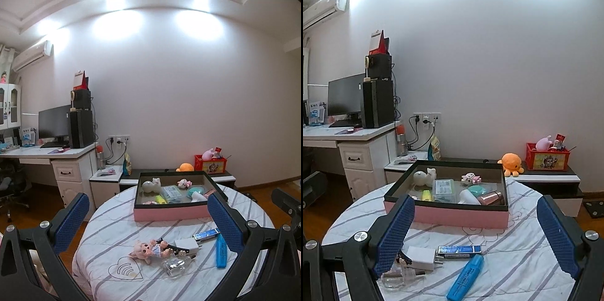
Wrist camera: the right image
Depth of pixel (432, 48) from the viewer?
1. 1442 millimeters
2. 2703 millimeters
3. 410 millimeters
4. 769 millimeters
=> 1.
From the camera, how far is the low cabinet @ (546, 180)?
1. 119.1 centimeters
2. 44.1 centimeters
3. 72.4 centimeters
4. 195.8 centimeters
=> 1.
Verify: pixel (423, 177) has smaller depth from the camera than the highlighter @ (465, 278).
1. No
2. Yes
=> 1.
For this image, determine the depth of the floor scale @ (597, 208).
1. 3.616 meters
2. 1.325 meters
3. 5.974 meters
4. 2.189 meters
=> 2.
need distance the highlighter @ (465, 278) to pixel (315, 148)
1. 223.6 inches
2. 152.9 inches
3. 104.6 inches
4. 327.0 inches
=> 3.
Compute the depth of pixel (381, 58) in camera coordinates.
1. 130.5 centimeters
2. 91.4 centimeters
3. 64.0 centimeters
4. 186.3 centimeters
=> 1.
